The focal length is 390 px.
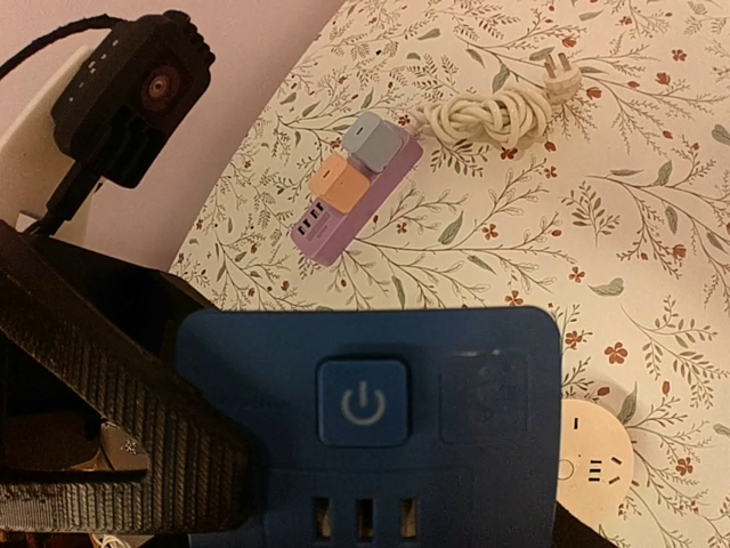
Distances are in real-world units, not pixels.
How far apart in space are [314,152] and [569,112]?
0.979 feet

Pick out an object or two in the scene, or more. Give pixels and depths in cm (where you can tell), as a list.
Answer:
- bundled white cord (491, 114)
- white plug (559, 74): 27.3 cm
- power button (363, 404): 5.1 cm

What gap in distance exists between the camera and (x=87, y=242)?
0.511m

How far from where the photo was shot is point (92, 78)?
8.2 centimetres

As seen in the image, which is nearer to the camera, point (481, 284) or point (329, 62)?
point (481, 284)

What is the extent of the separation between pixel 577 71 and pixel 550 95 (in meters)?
0.035

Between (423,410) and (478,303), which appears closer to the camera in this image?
(423,410)

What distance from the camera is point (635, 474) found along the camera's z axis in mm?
209

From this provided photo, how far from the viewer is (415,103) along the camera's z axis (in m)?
0.401

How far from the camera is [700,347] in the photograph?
0.678 ft

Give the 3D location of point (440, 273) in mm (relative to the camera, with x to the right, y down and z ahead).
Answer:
(65, 1, 337)

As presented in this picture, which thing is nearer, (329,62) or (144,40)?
(144,40)

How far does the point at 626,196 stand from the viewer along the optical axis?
10.36 inches

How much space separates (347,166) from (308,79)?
276 millimetres

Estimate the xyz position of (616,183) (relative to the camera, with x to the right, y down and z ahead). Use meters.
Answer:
(0.205, -0.073, 0.270)

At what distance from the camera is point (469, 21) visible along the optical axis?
392 millimetres

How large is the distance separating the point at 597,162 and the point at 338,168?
0.742 feet

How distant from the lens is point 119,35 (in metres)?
0.083
